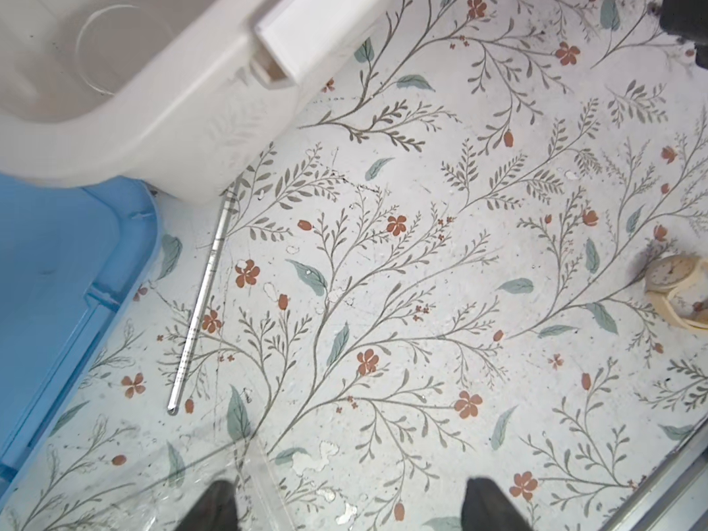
### Laying a cloth over one half of the frame, left or right, which half leaves the beige wristwatch at [672, 271] uncovered?
left

### In a left-to-right scan of the image, is the beige wristwatch at [672, 271] met after or before the midpoint?
after

